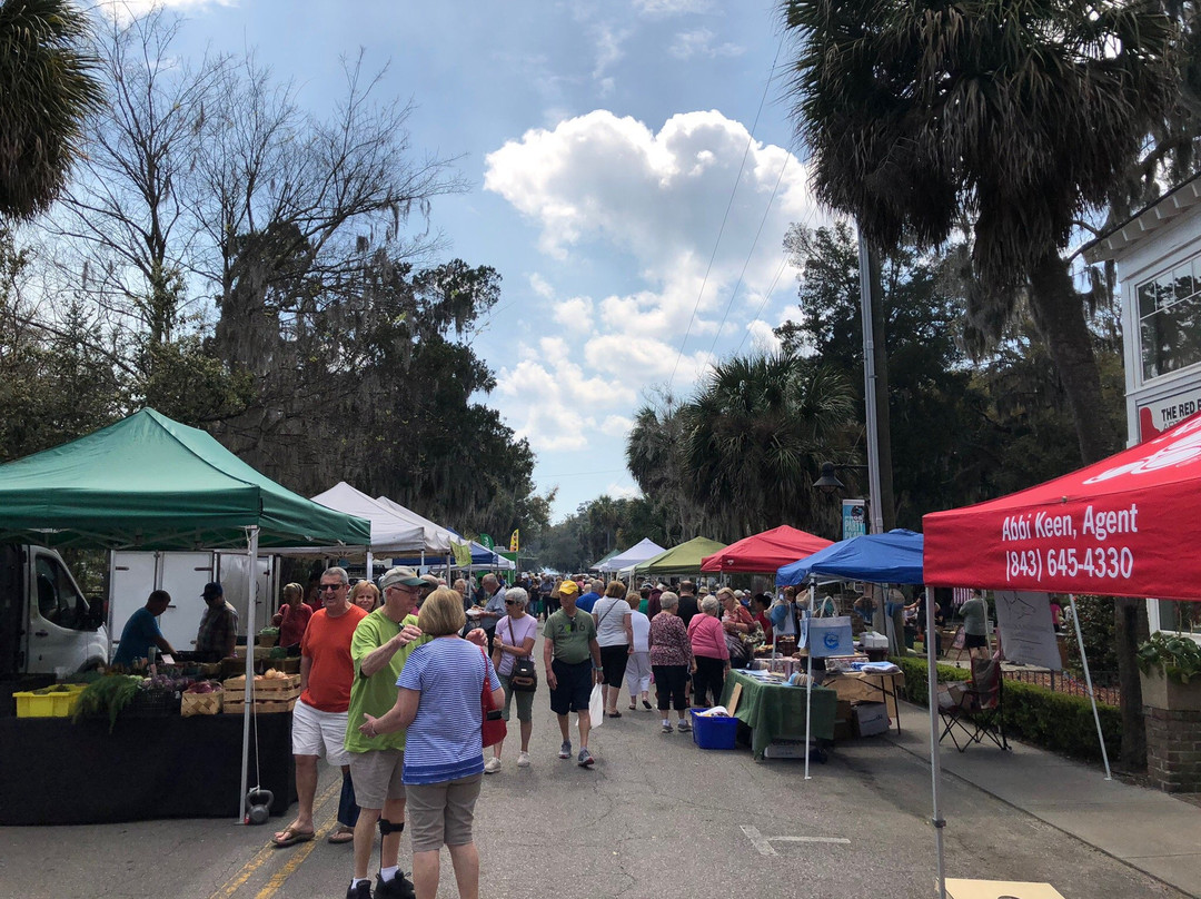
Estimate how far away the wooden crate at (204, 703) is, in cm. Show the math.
Endpoints: (180, 704), (222, 703)
Actual size: about 31.4 cm
Size in pixels = sqrt((222 - 180)^2 + (704 - 703)^2) = 42 px
Focal length: about 930 px
Depth = focal length * actual size / size in pixels = 930 * 31.4 / 42 = 695.3 cm
